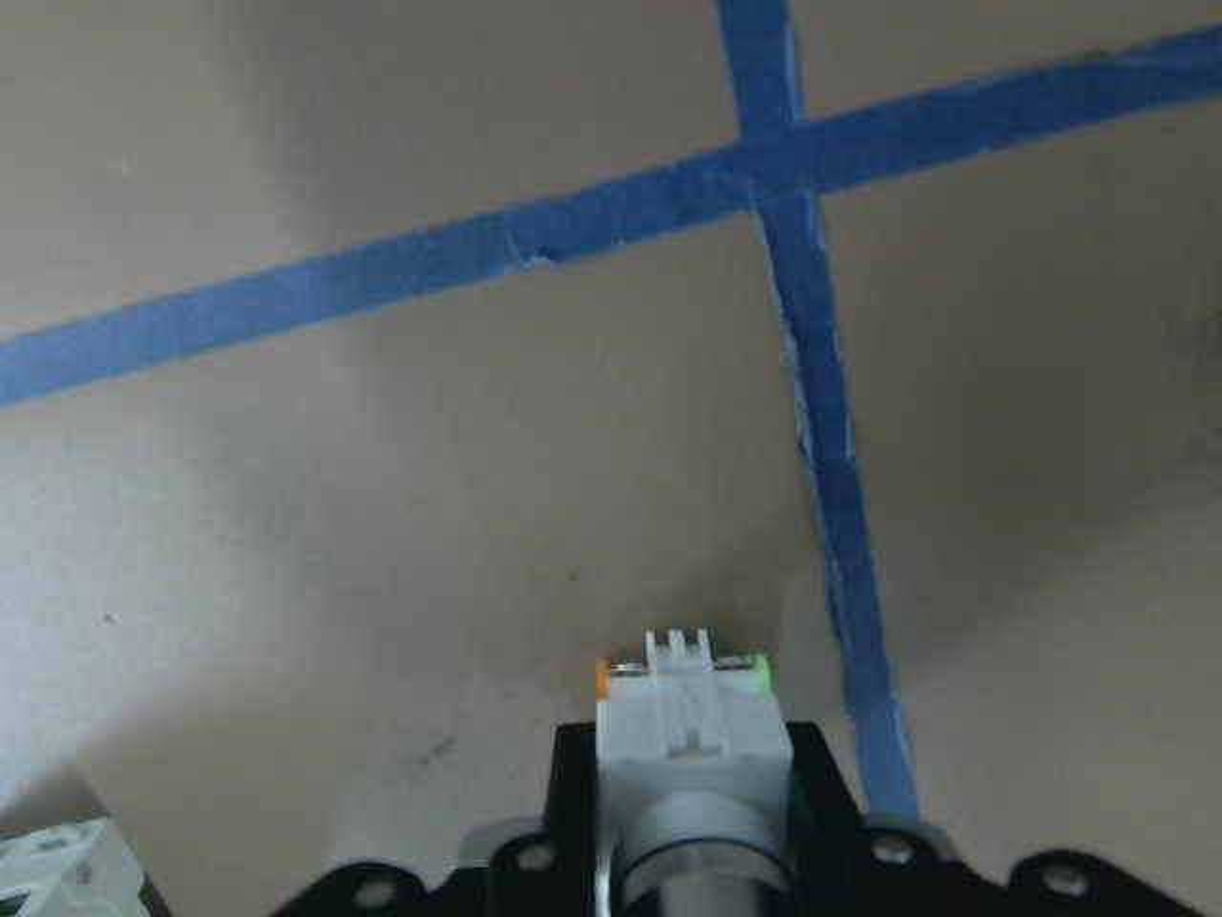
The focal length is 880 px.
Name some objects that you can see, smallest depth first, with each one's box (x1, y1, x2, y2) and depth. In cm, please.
- blue tape: [720, 0, 920, 818], 13.2 cm
- blue tape: [0, 0, 1222, 405], 13.9 cm

